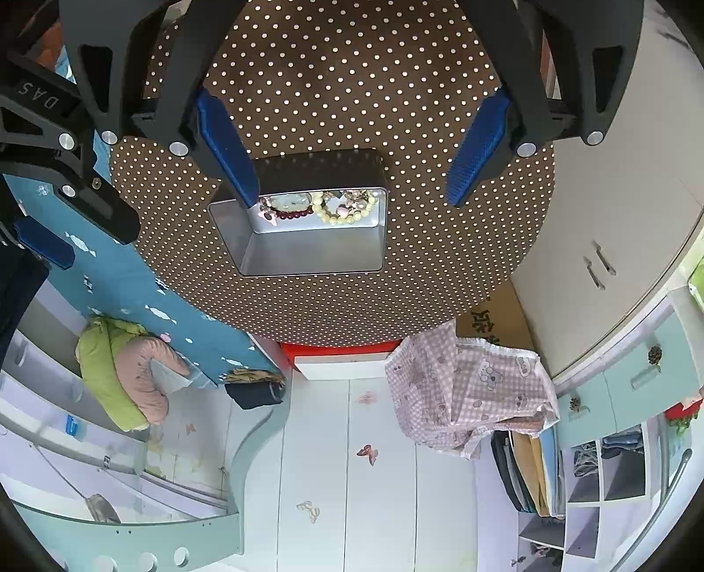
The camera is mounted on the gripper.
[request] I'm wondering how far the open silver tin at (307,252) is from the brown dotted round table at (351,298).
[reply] 0.153 m
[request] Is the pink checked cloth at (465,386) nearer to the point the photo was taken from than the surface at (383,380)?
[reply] Yes
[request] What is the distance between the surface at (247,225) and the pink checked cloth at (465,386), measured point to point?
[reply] 0.871 m
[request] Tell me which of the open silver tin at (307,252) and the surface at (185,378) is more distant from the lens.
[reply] The surface at (185,378)
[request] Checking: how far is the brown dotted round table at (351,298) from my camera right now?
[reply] 0.414 m
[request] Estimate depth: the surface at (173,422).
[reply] 1.467 m
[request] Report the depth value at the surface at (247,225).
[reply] 0.284 m
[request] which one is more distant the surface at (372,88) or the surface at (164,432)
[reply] The surface at (164,432)
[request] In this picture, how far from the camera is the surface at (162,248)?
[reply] 0.318 m
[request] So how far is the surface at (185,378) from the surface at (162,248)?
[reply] 1.453 m
